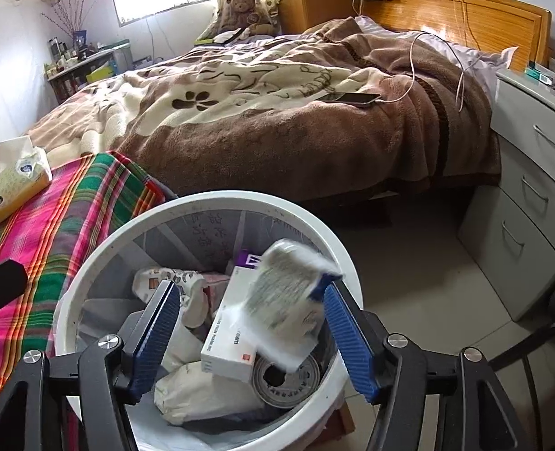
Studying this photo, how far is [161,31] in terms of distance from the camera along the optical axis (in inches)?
76.44

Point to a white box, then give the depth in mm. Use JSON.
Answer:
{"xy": [229, 342], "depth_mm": 177}

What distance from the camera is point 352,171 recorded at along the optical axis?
54.6 cm

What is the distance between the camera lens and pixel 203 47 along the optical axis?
140.6 centimetres

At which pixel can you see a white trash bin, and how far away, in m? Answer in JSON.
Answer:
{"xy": [98, 261], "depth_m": 0.220}

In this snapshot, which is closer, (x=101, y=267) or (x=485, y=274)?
(x=101, y=267)

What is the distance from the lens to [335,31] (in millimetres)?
1058

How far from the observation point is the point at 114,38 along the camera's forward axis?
1825 millimetres

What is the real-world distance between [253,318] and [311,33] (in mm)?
1840

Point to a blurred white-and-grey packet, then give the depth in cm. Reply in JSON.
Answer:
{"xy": [287, 302], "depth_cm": 15.3}

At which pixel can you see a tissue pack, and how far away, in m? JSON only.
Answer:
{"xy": [16, 180], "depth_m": 0.292}

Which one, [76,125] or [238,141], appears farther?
[76,125]

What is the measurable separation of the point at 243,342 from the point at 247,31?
7.953ft

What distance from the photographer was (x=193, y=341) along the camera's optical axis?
0.214m

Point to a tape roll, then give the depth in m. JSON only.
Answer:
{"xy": [287, 378], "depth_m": 0.176}

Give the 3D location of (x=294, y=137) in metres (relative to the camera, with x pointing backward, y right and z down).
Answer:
(-0.507, 0.034, -0.166)

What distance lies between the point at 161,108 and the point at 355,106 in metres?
0.483

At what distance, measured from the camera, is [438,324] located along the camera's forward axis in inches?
24.39

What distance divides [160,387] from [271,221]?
0.585 feet

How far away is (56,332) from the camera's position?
160mm

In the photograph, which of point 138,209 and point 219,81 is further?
point 219,81

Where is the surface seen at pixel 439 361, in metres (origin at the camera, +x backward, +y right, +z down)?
(-0.074, 0.056, 0.046)
